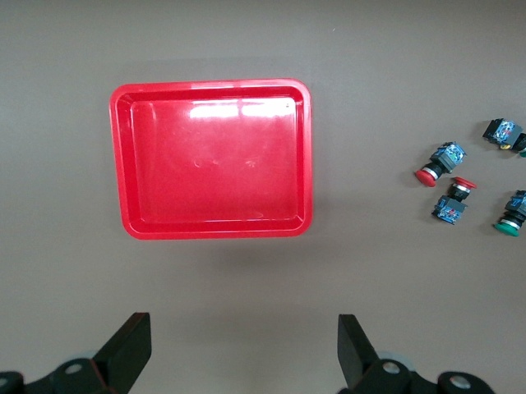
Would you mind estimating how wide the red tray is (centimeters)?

About 32.6 cm

